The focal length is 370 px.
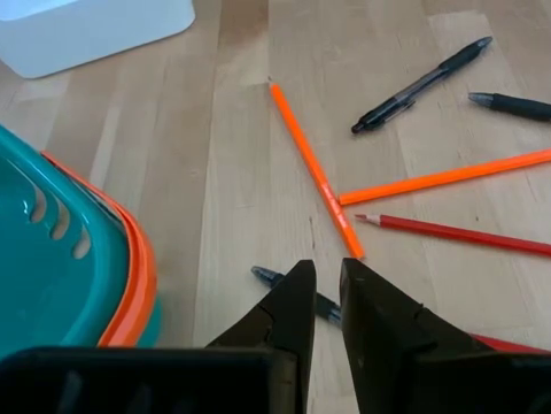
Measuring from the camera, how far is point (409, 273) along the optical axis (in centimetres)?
21.3

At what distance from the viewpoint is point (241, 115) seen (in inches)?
11.67

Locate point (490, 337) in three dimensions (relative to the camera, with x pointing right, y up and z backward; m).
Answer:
(0.114, -0.069, -0.188)

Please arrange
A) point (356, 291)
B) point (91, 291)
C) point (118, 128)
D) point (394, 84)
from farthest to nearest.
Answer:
1. point (118, 128)
2. point (394, 84)
3. point (91, 291)
4. point (356, 291)

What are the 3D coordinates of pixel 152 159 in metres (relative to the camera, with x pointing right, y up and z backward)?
(-0.094, 0.036, -0.289)

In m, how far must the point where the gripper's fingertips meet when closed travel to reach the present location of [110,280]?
0.09

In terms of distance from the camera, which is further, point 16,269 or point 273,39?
point 273,39

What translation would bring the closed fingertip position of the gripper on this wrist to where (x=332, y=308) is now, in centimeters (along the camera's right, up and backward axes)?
(1.6, -3.7, -10.0)

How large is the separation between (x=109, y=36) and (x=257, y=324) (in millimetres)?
358

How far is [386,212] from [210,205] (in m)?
0.12

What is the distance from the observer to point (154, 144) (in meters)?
0.30

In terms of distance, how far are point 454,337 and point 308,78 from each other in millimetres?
275

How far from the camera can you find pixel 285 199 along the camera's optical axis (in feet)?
0.83

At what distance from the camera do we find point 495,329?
0.19 metres

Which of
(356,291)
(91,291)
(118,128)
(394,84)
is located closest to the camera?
(356,291)

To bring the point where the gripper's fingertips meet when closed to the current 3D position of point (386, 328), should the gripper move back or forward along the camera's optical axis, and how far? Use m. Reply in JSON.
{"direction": "back", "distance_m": 0.043}

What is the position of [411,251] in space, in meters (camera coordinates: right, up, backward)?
(0.082, -0.027, -0.219)

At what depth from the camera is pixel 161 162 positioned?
0.29 metres

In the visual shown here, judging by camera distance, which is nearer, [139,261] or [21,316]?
[139,261]

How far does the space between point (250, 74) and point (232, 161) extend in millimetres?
91

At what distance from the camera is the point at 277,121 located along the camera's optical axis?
0.944 ft

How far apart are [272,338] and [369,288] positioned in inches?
1.23

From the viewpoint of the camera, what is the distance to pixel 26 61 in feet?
1.12

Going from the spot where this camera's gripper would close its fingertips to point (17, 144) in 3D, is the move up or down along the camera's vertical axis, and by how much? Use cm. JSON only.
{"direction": "up", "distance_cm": 4.8}

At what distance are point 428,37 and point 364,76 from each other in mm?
69

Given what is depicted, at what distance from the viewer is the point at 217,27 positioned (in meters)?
0.36

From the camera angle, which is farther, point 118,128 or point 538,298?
point 118,128
